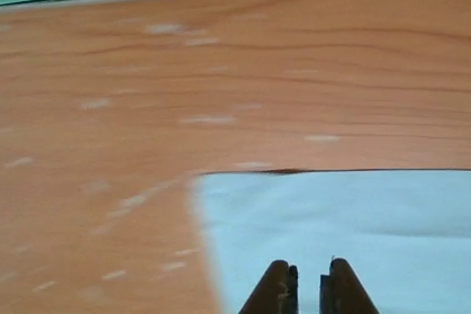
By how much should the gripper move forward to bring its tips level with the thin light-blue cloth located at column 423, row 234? Close to 7.4 cm.
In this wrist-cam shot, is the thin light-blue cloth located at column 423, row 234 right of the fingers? Yes.
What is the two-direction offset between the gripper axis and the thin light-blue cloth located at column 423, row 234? It's 4.9 cm right and 5.3 cm down.
